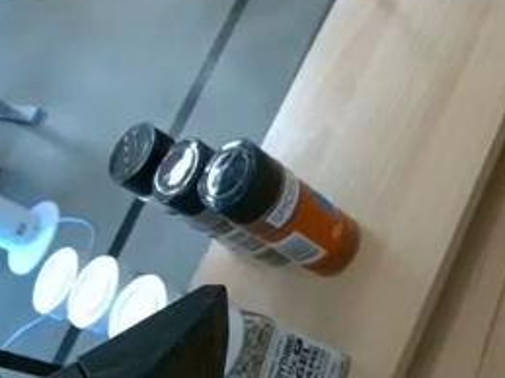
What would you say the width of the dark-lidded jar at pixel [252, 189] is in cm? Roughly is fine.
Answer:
4 cm
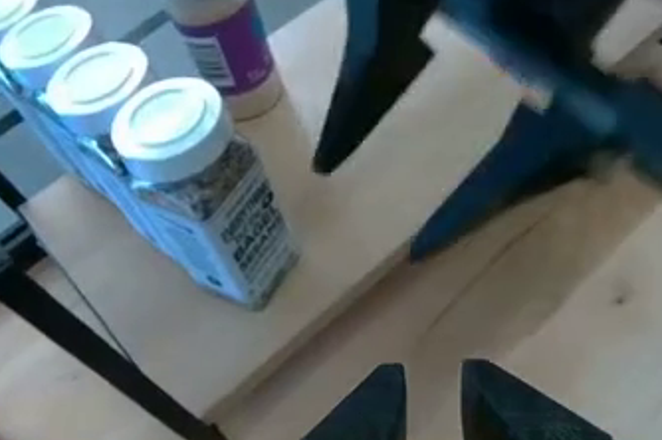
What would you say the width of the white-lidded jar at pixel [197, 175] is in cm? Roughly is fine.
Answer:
4 cm
